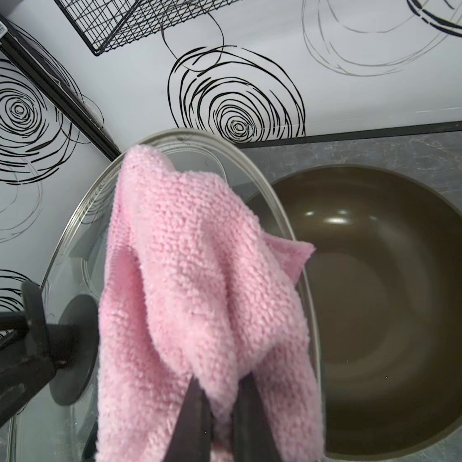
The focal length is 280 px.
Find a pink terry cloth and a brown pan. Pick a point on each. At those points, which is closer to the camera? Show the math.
Pink terry cloth: pixel (200, 305), depth ≈ 7.9 cm
Brown pan: pixel (405, 283), depth ≈ 33.5 cm
Comparison: 7.9 < 33.5
Closer to the camera: pink terry cloth
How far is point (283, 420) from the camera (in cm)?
8.0
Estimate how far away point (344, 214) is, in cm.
39.3
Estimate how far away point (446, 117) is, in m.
0.452
